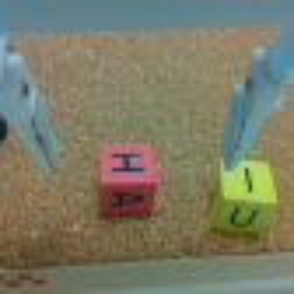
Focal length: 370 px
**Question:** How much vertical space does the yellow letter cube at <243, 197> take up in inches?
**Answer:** 1.4 inches

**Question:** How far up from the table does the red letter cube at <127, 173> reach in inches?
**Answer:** 1.4 inches

